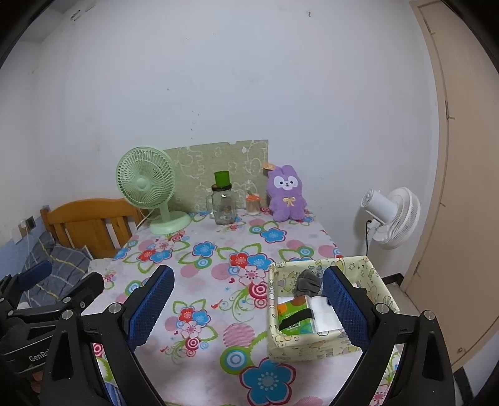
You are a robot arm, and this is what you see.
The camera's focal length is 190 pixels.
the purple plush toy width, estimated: 12 cm
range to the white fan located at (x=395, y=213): 63 cm
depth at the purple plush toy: 67 cm
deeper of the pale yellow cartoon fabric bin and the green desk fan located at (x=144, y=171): The green desk fan
